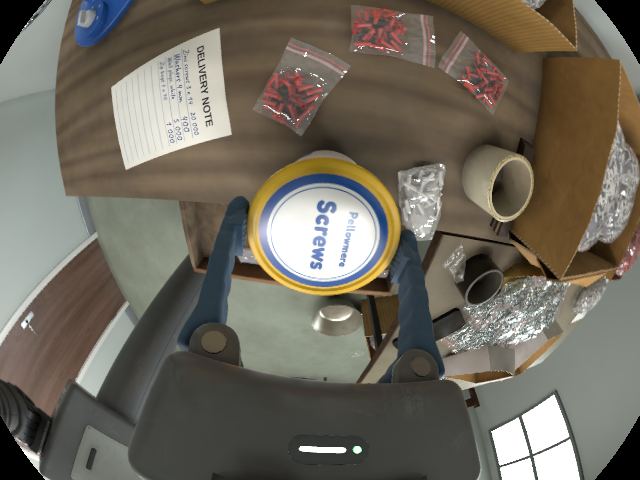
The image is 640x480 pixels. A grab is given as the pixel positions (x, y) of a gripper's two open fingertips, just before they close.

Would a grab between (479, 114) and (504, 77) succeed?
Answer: No

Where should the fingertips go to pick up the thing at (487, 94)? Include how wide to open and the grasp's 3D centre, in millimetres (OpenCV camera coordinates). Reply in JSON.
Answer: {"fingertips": [[461, 57], [500, 104]], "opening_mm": 83, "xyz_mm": [205, -200, 170]}

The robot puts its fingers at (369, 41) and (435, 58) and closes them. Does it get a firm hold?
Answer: No

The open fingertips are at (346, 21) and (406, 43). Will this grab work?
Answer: Yes

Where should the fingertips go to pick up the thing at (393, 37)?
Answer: [[343, 24], [412, 39]]

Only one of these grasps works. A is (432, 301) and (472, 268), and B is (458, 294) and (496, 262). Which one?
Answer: B

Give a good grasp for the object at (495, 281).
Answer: [[453, 288], [493, 256]]

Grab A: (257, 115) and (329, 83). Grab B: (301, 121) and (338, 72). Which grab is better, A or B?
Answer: A

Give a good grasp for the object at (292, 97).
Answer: [[261, 79], [320, 119]]

